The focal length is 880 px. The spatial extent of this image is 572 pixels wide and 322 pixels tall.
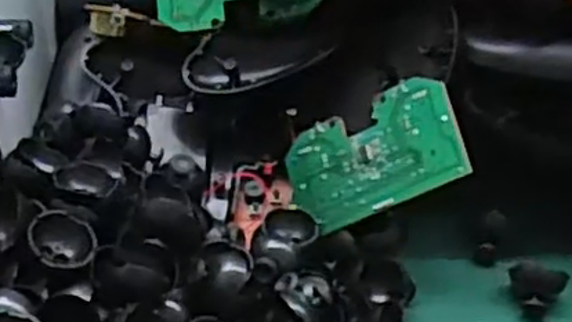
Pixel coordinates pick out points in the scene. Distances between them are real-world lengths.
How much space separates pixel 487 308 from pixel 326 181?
99mm

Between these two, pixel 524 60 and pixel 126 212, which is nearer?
pixel 126 212

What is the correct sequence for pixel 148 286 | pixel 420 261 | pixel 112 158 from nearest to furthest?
1. pixel 148 286
2. pixel 112 158
3. pixel 420 261

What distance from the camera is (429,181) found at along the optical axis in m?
0.411

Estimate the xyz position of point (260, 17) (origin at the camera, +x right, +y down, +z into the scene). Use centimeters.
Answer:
(-1.4, -7.6, 46.5)

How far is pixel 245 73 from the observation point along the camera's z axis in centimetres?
47.1

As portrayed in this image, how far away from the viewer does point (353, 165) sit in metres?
0.434

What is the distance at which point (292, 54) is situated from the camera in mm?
468

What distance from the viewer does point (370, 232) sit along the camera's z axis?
430 millimetres

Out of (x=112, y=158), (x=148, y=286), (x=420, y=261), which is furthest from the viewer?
(x=420, y=261)

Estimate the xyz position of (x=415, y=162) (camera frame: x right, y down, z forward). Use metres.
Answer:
(0.060, 0.001, 0.416)

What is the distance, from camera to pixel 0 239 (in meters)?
0.356

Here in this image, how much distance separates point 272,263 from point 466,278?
10.3 cm

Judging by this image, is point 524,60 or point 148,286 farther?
point 524,60

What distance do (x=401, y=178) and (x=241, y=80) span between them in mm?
107

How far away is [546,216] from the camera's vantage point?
1.477 ft

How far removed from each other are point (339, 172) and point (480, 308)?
0.310 ft

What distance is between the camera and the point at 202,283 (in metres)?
0.371

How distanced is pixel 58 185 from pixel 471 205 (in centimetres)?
20.7

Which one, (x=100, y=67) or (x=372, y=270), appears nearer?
(x=372, y=270)

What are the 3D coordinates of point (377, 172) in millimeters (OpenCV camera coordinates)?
(44, 5, 426)

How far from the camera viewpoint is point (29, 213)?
0.351m
